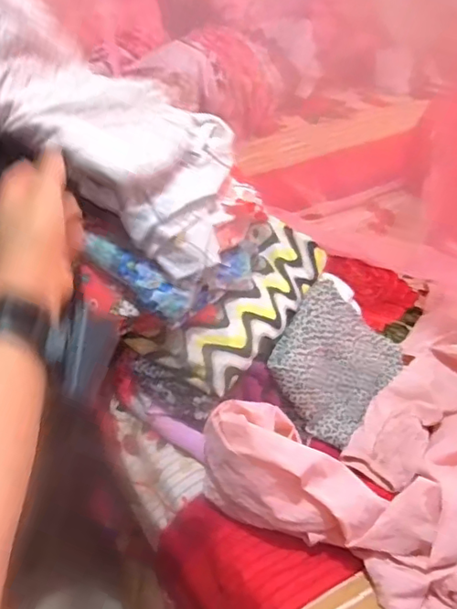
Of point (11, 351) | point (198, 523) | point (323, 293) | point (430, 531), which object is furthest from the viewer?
point (323, 293)

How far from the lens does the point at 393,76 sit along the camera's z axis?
2052mm

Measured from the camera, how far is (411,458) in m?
0.678

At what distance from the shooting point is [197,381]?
66.3 centimetres

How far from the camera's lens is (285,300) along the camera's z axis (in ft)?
2.459

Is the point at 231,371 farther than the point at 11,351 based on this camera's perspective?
Yes

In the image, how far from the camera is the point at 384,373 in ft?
2.575

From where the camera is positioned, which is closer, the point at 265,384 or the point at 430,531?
the point at 430,531

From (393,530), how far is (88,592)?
573mm

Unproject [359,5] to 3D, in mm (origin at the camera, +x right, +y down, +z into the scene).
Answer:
(382, -893, 1927)

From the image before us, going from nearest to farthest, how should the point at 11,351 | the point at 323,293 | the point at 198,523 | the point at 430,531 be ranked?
1. the point at 11,351
2. the point at 430,531
3. the point at 198,523
4. the point at 323,293

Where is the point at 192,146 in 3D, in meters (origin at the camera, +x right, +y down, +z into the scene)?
(-0.044, -0.167, 0.638)

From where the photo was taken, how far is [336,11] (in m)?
1.892

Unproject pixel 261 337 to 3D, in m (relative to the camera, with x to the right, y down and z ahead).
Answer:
(0.038, 0.045, 0.688)

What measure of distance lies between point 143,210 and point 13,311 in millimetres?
280

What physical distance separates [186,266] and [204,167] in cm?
12.3

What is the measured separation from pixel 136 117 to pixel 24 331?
0.359 meters

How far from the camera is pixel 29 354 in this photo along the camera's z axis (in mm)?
342

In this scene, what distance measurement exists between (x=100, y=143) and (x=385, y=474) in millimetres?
506

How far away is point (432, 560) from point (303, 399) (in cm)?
22.6

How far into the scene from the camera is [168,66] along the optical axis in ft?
3.584

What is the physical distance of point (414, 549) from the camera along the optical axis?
56.8 cm

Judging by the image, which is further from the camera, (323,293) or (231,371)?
(323,293)
